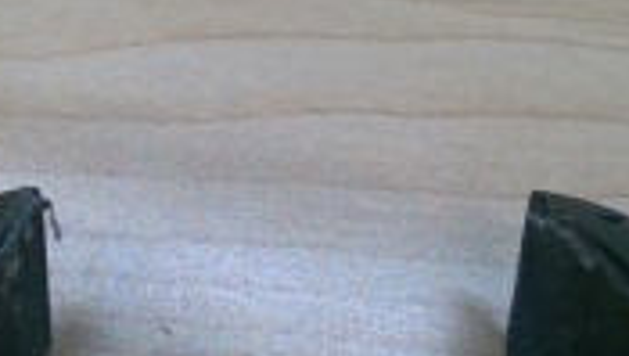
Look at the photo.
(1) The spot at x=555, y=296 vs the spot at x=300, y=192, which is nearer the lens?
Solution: The nearer one is the spot at x=555, y=296.
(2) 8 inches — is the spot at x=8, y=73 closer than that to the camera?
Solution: Yes
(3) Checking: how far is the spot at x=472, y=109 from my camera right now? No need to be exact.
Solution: Depth: 5 inches.
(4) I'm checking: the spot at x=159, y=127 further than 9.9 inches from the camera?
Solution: No
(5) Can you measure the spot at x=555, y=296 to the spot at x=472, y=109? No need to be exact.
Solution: Roughly 2 inches.
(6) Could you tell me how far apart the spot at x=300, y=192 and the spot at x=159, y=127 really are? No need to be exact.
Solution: It comes to 1 inch.
